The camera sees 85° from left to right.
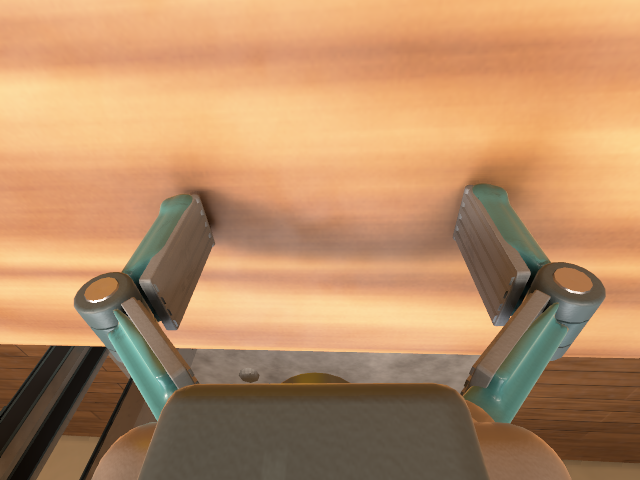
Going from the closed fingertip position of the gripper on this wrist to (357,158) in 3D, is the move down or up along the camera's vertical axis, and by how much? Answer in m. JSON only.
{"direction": "up", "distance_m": 0.018}

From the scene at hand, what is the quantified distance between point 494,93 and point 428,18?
0.099 feet

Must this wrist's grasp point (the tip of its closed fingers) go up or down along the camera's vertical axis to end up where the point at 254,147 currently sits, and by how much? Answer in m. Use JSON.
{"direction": "up", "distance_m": 0.022}

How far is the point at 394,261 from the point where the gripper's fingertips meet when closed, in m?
0.038

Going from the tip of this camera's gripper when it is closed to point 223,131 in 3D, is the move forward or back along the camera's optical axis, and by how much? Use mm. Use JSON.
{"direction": "back", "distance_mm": 17}

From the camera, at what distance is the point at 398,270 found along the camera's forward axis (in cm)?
15.6

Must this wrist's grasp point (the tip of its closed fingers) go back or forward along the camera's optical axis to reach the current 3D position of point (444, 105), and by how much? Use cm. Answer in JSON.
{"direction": "back", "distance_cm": 2.8}

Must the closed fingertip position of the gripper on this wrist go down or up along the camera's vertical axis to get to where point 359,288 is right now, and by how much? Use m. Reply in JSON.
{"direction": "down", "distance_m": 0.033}

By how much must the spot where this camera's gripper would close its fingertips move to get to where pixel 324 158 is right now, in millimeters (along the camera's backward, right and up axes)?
(13, -3, 19)

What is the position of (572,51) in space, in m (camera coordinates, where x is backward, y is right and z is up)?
(-0.096, 0.069, 0.052)

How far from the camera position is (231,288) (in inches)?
6.79

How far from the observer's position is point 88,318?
91 mm

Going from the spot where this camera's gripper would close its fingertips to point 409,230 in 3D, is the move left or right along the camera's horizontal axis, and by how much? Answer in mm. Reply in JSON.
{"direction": "right", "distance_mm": 32}

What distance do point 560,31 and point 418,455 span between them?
0.112 m

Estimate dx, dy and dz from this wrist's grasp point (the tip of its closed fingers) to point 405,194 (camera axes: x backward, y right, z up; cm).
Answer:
(0.6, 2.8, 0.7)

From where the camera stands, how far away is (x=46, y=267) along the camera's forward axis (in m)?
0.171

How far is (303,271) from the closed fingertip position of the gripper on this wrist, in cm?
3.7

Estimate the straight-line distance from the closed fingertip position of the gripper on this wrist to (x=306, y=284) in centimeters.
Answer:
4.5

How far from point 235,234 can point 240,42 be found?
0.243 ft

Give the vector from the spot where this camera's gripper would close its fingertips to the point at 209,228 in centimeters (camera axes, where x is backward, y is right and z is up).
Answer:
(-0.3, -4.8, -0.5)
